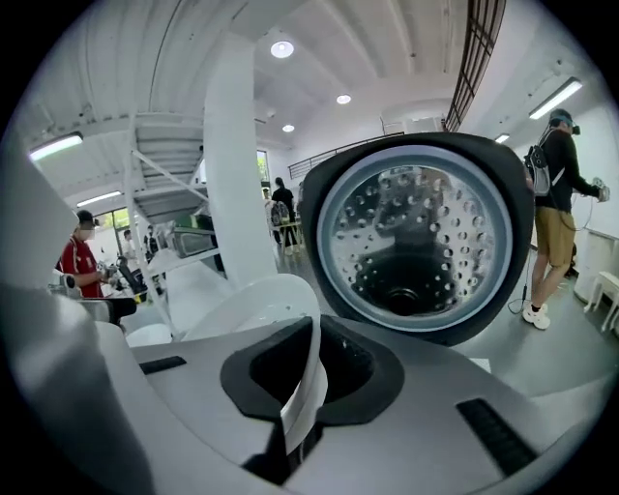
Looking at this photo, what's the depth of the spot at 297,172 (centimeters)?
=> 641.1 centimeters.
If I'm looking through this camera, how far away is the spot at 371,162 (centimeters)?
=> 12.7 centimeters.
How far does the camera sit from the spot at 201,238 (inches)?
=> 29.5 inches.
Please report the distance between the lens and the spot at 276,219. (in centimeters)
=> 255.0 centimeters.
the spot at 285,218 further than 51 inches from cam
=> Yes.
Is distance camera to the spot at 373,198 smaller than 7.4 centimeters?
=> No.
